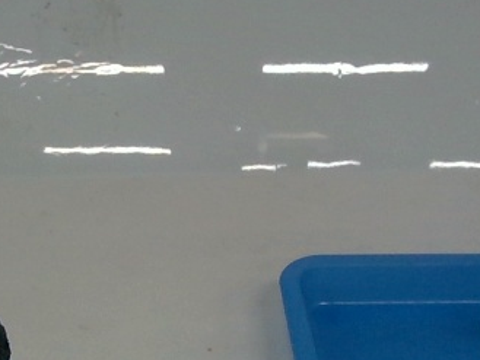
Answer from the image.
the tray left-right offset (centimetres) = 12.4 right
the tray depth (centimetres) = 41.5
